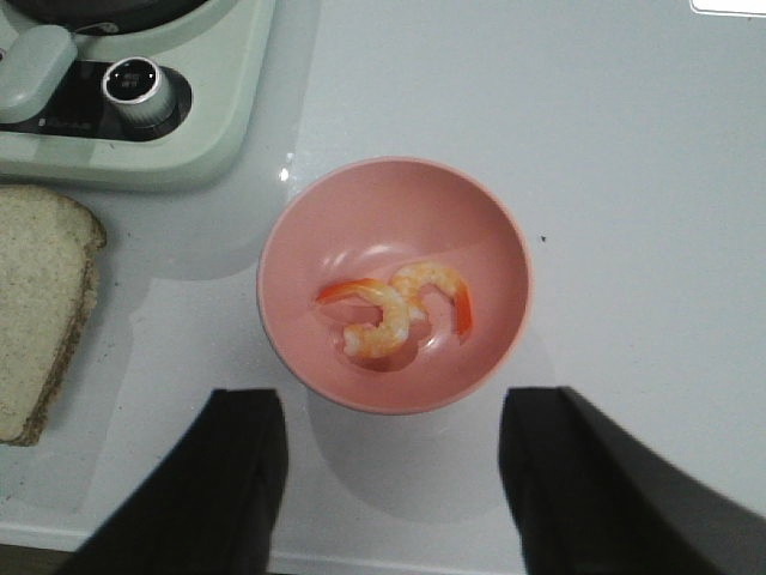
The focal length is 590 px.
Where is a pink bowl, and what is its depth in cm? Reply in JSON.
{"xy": [376, 216], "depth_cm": 34.0}
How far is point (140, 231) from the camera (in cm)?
37.2
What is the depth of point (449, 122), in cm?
39.3
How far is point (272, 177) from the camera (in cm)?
38.2
